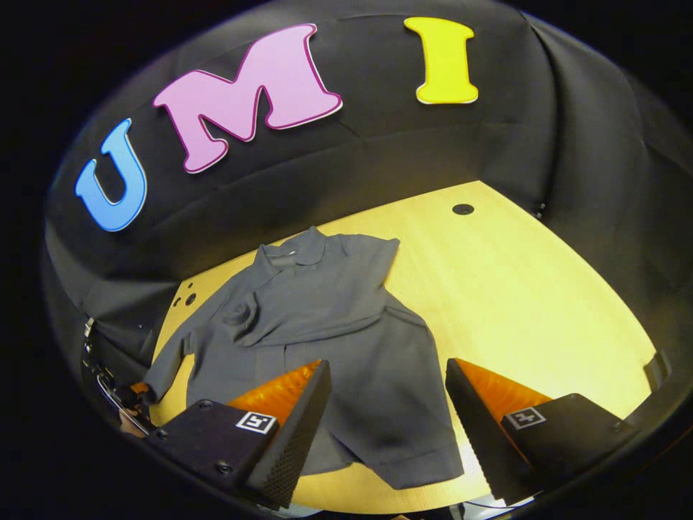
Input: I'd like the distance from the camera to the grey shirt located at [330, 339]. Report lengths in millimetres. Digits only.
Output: 371
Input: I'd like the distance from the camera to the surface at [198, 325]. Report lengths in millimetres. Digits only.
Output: 526
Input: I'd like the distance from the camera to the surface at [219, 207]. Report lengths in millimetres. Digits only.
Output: 519
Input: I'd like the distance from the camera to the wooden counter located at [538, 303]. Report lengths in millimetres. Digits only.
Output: 271
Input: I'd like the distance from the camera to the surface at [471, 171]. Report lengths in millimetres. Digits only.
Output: 539
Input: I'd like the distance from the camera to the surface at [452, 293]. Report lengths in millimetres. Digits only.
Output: 361
